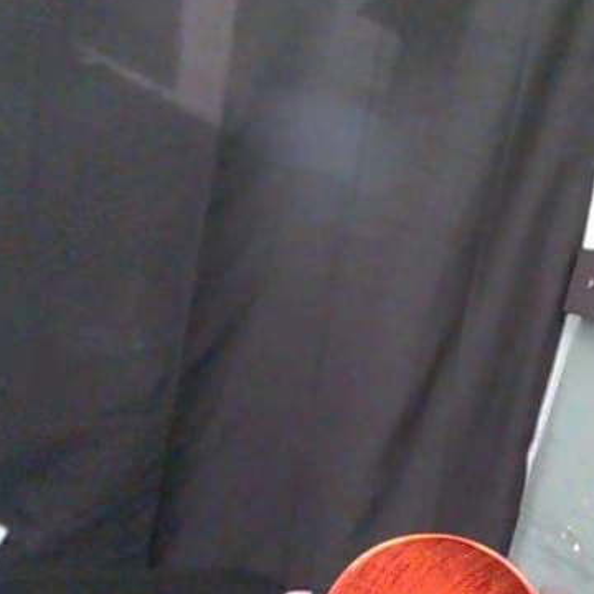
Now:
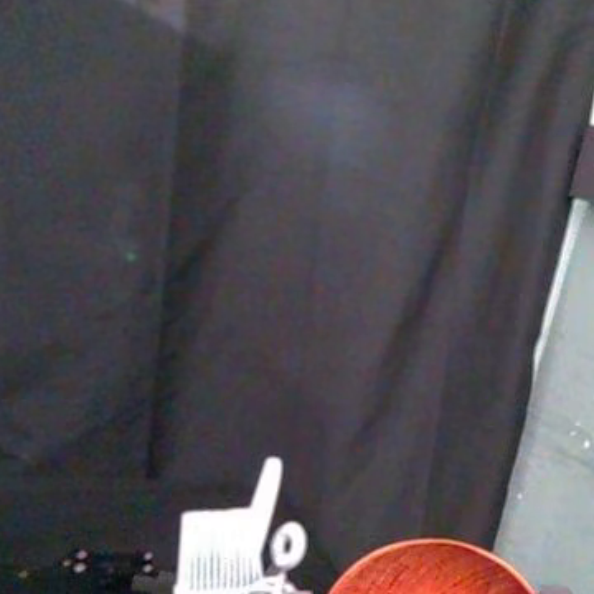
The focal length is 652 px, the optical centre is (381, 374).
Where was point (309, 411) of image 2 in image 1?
[308, 504]
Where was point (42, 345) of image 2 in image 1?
[57, 437]
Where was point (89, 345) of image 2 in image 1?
[102, 438]
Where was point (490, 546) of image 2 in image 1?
out of view
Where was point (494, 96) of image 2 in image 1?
[495, 217]
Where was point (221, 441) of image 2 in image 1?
[222, 531]
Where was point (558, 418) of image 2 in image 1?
[549, 520]
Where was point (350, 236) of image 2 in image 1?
[356, 340]
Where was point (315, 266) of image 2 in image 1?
[322, 367]
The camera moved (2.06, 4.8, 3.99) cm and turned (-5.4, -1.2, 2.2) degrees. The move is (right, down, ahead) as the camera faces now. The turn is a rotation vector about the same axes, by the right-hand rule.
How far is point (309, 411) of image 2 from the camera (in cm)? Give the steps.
Same point in image 1: (308, 504)
Lens distortion: small
Corrected for the turn = (308, 504) rotated by (5.4, 1.2, -2.2) degrees = (327, 443)
Shift in y = 443 − 411 = 32 px
Pixels from centre = 443 − 374 = 69 px
Depth = (focal length × move down − pixels from centre × move ahead) / shift = (652 × 4.8 − 69 × 3.99) / 32 = (3129.6 − 275.31) / 32 = 2854.29 / 32 = 89.2 cm
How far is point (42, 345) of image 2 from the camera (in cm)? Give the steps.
Same point in image 1: (57, 437)
Lens distortion: small
Corrected for the turn = (57, 437) rotated by (5.4, 1.2, -2.2) degrees = (77, 387)
Shift in y = 387 − 345 = 42 px
Pixels from centre = 387 − 374 = 13 px
Depth = (focal length × move down − pixels from centre × move ahead) / shift = (652 × 4.8 − 13 × 3.99) / 42 = (3129.6 − 51.87) / 42 = 3077.73 / 42 = 73.3 cm
